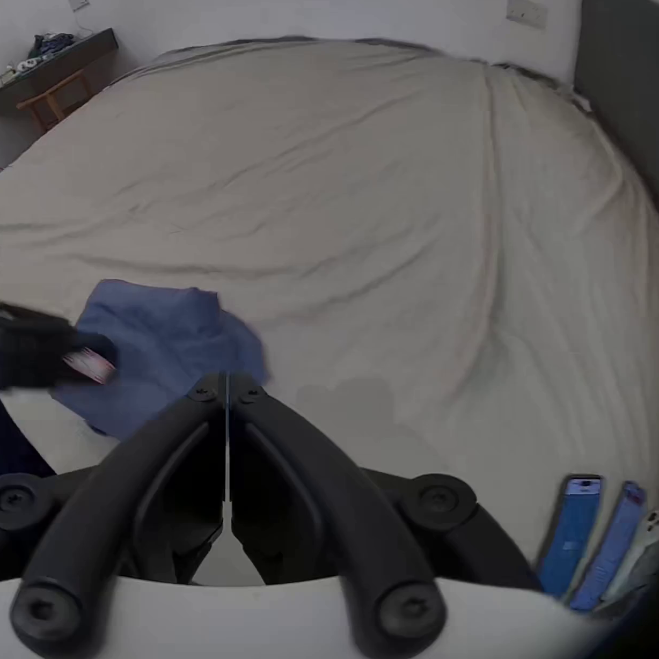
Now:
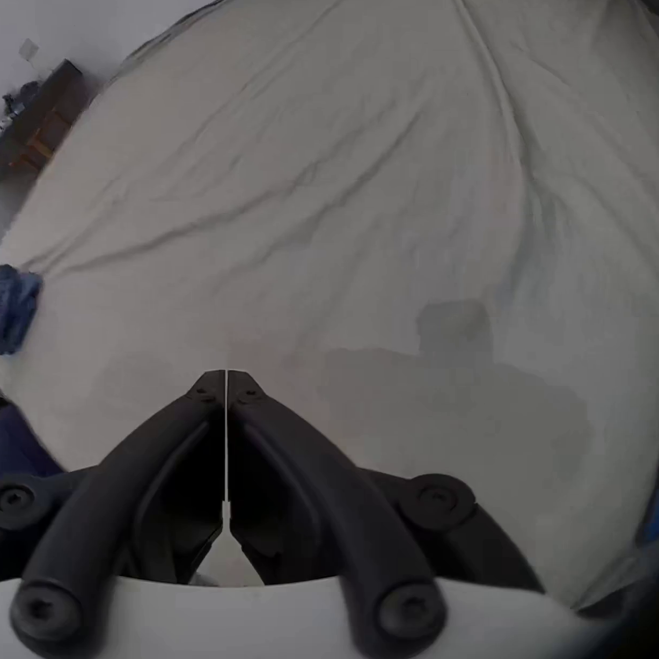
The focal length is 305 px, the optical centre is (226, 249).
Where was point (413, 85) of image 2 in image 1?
[426, 221]
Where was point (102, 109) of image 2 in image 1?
[131, 97]
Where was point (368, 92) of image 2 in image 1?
[390, 212]
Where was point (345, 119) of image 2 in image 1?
[365, 229]
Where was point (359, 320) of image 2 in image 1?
[334, 395]
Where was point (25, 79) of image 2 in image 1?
[63, 28]
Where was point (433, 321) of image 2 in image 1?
[385, 410]
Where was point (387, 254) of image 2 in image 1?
[366, 354]
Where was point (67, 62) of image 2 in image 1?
[110, 31]
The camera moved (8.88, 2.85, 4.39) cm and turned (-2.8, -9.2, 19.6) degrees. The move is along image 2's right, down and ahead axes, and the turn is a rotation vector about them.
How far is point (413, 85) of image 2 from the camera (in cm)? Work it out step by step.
Match in image 1: (426, 221)
Lens distortion: too large to triangulate
Estimated depth ~ 26.7 cm
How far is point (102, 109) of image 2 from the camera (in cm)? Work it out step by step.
Match in image 1: (131, 97)
Lens distortion: too large to triangulate
Estimated depth ~ 98.8 cm
